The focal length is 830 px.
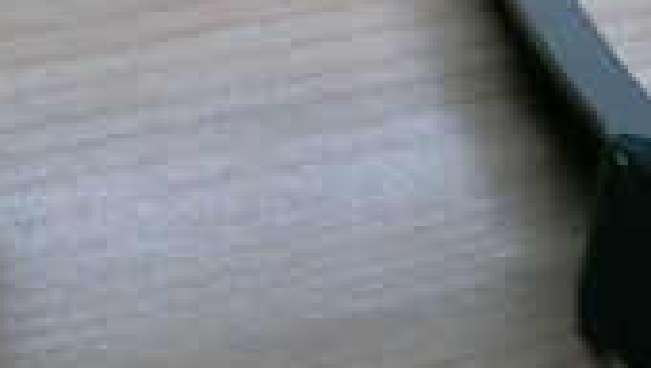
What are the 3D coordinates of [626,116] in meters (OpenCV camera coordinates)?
(0.031, -0.007, 0.093)

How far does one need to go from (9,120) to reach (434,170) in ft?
0.19

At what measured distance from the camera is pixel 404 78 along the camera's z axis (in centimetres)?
12.1

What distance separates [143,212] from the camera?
0.11m

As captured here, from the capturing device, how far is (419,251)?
10.9 centimetres

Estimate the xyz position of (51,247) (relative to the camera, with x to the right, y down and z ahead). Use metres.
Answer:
(-0.035, 0.008, 0.102)

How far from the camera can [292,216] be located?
109 mm

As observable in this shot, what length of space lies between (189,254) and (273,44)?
35mm

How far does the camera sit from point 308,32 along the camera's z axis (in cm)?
12.2

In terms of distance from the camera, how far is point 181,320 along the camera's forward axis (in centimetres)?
10.1

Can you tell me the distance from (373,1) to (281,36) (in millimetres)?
16

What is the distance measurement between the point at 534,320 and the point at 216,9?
2.38 inches

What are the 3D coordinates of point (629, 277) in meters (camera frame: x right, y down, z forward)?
(0.029, 0.009, 0.088)

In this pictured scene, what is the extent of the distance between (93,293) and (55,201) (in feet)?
0.04

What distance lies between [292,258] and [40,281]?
0.03m

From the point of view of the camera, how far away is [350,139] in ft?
0.38

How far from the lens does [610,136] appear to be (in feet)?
0.30

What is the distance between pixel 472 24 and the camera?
12.7cm
